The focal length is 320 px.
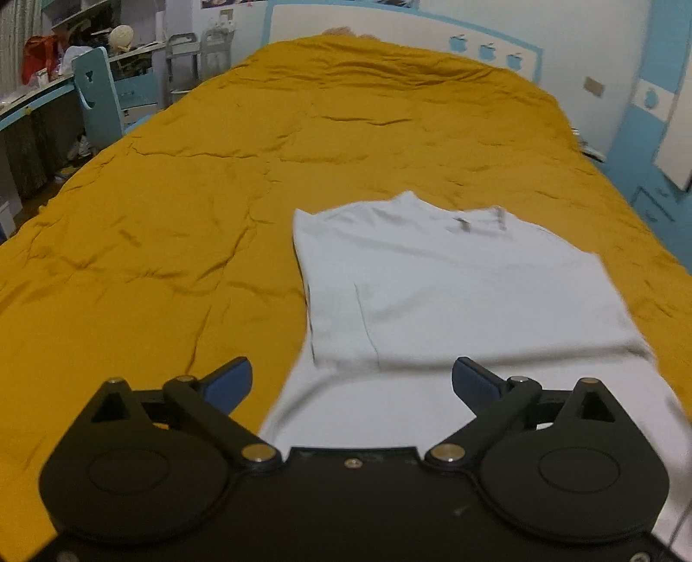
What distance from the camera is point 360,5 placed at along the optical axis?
1.144 meters

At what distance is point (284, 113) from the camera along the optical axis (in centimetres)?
73.1

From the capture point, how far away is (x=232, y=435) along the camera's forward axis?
0.064 m

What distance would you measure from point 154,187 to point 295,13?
4.664ft

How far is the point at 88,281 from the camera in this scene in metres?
0.268

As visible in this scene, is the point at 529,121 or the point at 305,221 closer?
the point at 305,221

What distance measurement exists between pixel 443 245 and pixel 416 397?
21.2 cm

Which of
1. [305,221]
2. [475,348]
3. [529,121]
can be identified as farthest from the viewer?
[529,121]

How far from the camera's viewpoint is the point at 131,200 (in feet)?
1.224

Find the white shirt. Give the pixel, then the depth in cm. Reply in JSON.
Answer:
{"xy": [454, 298], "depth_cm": 31.7}

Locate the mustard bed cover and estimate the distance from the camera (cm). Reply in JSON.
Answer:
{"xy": [216, 194], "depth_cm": 41.9}

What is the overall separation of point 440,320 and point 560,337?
145 mm

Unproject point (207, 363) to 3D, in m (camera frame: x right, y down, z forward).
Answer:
(-0.123, 0.071, 0.244)

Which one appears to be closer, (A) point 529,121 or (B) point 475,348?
(B) point 475,348

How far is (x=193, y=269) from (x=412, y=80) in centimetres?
122.1

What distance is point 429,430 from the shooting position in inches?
8.49

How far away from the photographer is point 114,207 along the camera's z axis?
35.6 cm

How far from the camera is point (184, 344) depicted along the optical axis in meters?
0.252

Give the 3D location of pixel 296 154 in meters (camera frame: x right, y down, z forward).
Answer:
(-0.104, -0.231, 0.548)
